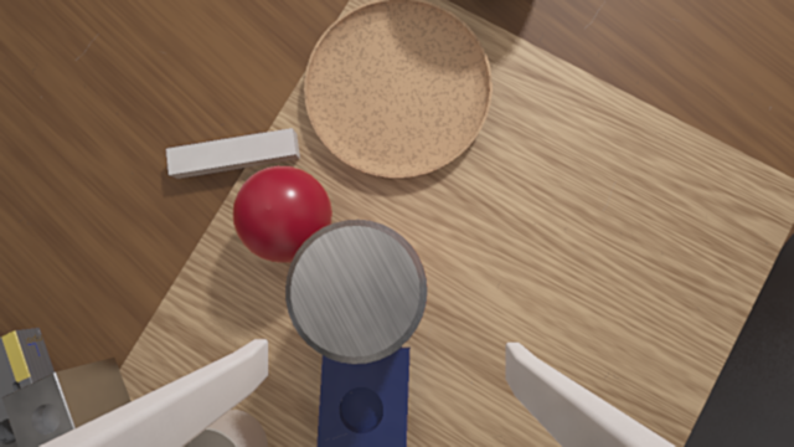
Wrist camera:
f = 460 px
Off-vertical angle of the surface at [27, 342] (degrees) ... 0°
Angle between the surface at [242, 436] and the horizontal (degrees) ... 88°
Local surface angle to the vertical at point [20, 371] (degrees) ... 88°
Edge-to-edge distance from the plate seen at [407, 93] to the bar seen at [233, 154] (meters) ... 0.015 m
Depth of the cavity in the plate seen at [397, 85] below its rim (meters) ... 0.009 m
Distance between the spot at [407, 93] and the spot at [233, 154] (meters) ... 0.140 m
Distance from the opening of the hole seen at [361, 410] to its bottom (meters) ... 0.010 m
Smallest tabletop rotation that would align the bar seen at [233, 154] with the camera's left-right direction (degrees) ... 9°
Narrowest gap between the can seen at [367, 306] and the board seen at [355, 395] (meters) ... 0.005 m
